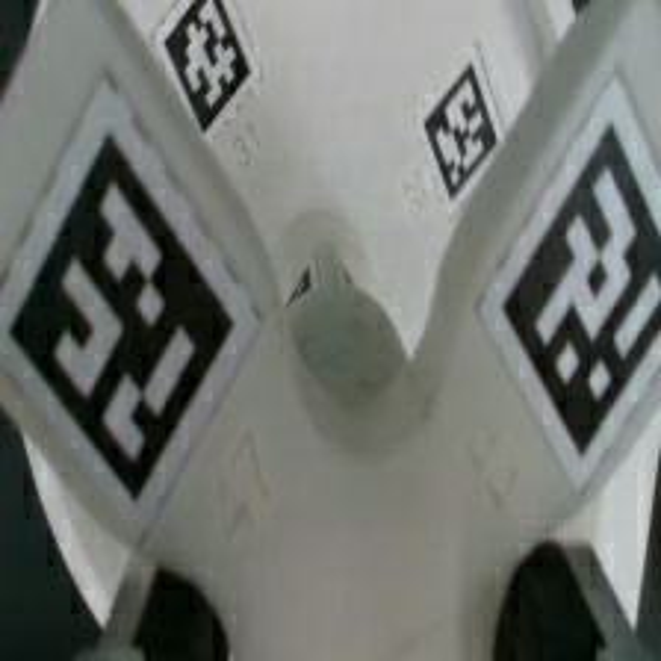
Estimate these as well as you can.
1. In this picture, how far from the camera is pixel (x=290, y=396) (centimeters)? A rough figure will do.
6 cm
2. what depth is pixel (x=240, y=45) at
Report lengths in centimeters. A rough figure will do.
16 cm
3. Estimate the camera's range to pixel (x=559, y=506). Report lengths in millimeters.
66 mm
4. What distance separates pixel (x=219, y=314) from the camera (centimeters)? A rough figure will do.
6 cm
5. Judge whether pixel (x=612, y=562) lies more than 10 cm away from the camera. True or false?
True
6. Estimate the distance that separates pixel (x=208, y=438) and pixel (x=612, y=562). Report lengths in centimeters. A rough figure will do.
17 cm
